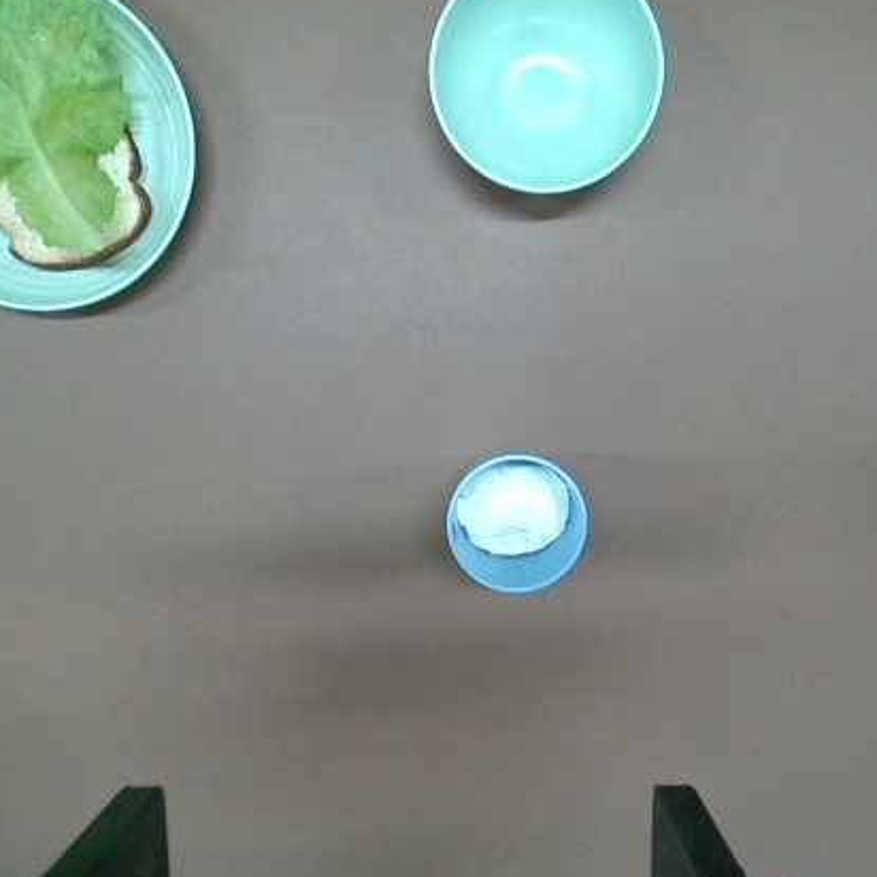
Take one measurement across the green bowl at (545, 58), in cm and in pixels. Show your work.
Actual span ≈ 13.6 cm
Edge pixels: (431, 83), (663, 83)
Apparent span = 663 - 431 = 232 px
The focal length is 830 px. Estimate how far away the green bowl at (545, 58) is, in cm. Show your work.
Depth = focal length * actual span / apparent span = 830 * 13.6 / 232 = 48.7 cm
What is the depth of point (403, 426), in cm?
55.7
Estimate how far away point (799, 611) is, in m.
0.584
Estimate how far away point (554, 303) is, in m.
0.545
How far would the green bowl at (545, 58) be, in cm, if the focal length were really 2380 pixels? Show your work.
Depth = focal length * actual span / apparent span = 2380 * 13.6 / 232 = 139.5 cm
